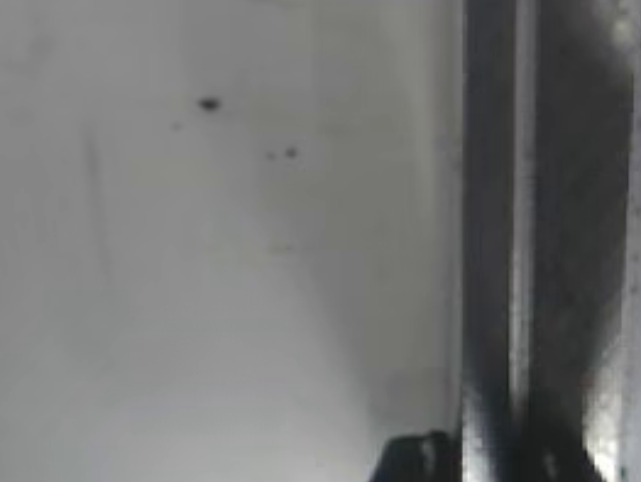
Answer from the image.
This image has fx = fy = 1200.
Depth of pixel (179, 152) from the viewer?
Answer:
110mm.
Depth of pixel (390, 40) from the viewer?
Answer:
104mm.
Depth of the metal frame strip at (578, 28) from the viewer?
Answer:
100mm.
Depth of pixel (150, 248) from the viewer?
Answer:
114mm.
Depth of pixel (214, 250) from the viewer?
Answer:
114mm.
